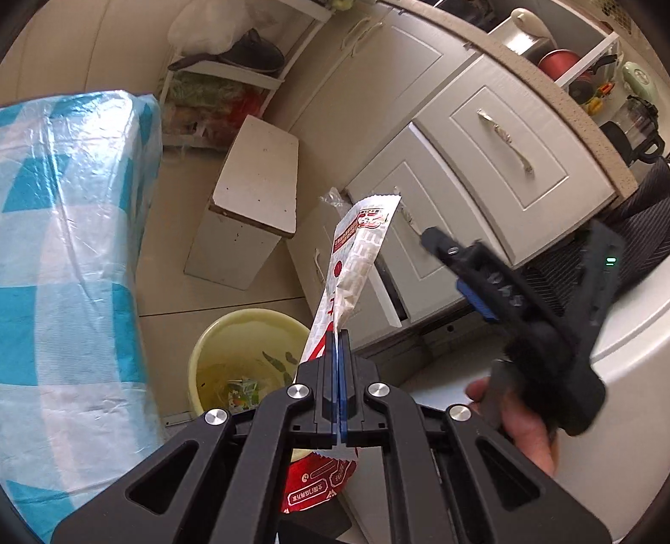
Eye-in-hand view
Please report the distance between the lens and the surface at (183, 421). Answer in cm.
39.6 cm

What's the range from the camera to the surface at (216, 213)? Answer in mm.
428 mm

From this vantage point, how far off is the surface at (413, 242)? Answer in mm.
456 mm

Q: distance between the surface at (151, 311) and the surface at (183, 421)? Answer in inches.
9.6 in

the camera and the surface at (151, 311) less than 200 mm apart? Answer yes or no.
no

